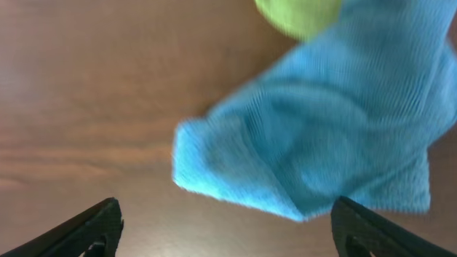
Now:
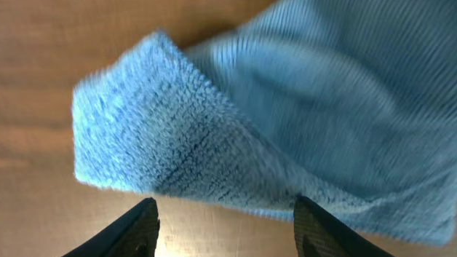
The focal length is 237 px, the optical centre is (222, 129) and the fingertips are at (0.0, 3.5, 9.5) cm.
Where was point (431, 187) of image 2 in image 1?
[406, 169]
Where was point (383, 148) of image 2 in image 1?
[368, 145]
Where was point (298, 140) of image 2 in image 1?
[309, 146]
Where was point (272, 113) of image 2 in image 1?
[289, 130]
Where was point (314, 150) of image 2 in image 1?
[320, 151]
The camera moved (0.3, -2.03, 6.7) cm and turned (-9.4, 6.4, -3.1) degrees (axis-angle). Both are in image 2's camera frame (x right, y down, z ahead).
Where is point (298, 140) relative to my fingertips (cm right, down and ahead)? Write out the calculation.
Same point in image 1: (309, 146)
Lens distortion: small
With the camera's turn undone = (309, 146) rotated by (9.4, -6.4, 3.1) degrees = (280, 111)
Disparity in y = 111 - 140 = -29 px
Pixels from centre = 111 - 129 = -18 px
Depth = (focal length * move down - pixels from centre * move ahead) / disparity = (237 * (-2.03) - (-18) * 6.7) / (-29) = (-481.11 - (-120.6)) / (-29) = -360.51 / (-29) = 12.4 cm
Right of the camera = (x - centre x) * depth / focal length = (298 - 222) * 12.4 / 237 = 4.0 cm
Down from the camera = (y - centre y) * depth / focal length = (140 - 129) * 12.4 / 237 = 0.6 cm
Offset = (right, down, depth) - fingertips = (4.0, 0.6, 12.4) - (0.0, 3.5, 9.5) = (4.0, -2.9, 2.9) cm
Between the fingers? no
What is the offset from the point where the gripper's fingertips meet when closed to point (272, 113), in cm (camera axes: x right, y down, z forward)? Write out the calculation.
Same point in image 1: (289, 130)
Lens distortion: small
With the camera's turn undone = (289, 130) rotated by (9.4, -6.4, 3.1) degrees = (263, 94)
Disparity in y = 94 - 113 = -19 px
Pixels from centre = 94 - 129 = -35 px
Depth = (focal length * move down - pixels from centre * move ahead) / disparity = (237 * (-2.03) - (-35) * 6.7) / (-19) = (-481.11 - (-234.5)) / (-19) = -246.61 / (-19) = 13.0 cm
Right of the camera = (x - centre x) * depth / focal length = (272 - 222) * 13.0 / 237 = 2.7 cm
Down from the camera = (y - centre y) * depth / focal length = (113 - 129) * 13.0 / 237 = -0.9 cm
Offset = (right, down, depth) - fingertips = (2.7, -0.9, 13.0) - (0.0, 3.5, 9.5) = (2.7, -4.4, 3.5) cm
Between the fingers? no
